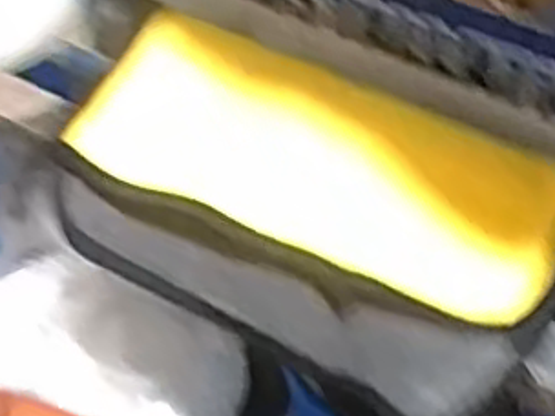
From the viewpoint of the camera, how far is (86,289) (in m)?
0.586

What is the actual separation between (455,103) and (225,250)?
133 mm

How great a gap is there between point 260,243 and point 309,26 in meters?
0.130

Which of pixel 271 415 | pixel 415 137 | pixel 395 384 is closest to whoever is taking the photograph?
pixel 395 384

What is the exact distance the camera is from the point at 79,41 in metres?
0.568

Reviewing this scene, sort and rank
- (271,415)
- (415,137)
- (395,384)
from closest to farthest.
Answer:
1. (395,384)
2. (415,137)
3. (271,415)

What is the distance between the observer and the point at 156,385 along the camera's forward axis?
1.930 ft

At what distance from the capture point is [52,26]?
55.6cm

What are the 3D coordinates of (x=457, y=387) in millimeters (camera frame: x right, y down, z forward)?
(72, 73, 455)

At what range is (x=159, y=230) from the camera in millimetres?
495

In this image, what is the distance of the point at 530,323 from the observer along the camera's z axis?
1.498 feet

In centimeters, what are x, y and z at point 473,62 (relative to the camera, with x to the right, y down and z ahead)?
(9.1, -6.7, 51.8)

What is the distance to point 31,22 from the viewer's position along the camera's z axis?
55.5cm

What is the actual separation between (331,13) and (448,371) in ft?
0.610

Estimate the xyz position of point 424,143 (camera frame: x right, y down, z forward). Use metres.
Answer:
(0.068, -0.030, 0.517)

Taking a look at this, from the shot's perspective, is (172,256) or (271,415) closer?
(172,256)

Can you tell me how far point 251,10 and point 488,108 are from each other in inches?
5.08

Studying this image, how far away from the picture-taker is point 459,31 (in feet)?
1.661

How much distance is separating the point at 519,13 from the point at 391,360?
0.157 metres

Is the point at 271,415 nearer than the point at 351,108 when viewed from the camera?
No

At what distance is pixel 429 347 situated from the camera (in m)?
0.461

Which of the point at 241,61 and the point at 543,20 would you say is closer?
the point at 543,20

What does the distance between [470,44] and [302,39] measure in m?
0.090
